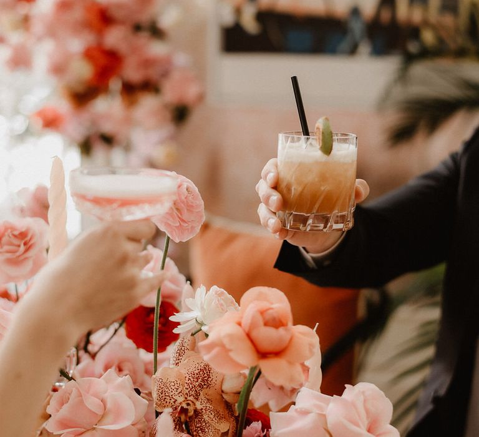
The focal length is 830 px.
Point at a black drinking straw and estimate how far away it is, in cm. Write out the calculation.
Position in the image: (300, 105)
Endpoints: (293, 76), (306, 135)
Span in the image = sqrt((306 - 293)^2 + (135 - 76)^2) = 60 px
Actual span: about 6.6 cm
Depth = focal length * actual span / span in the image = 830 * 6.6 / 60 = 91.3 cm
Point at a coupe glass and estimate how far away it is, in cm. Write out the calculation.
Position in the image: (122, 191)
Endpoints: (70, 190), (176, 194)
Span in the image = sqrt((176 - 70)^2 + (194 - 190)^2) = 106 px
Actual span: about 8.1 cm
Depth = focal length * actual span / span in the image = 830 * 8.1 / 106 = 63.4 cm
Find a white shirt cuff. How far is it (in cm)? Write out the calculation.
Position in the image: (320, 255)
Endpoints: (305, 261), (345, 234)
Span in the image = sqrt((345 - 305)^2 + (261 - 234)^2) = 48 px
Actual span: about 6.4 cm
Depth = focal length * actual span / span in the image = 830 * 6.4 / 48 = 110.7 cm
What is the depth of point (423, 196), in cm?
132.7
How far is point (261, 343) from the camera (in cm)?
59.8
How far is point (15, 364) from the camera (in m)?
0.59
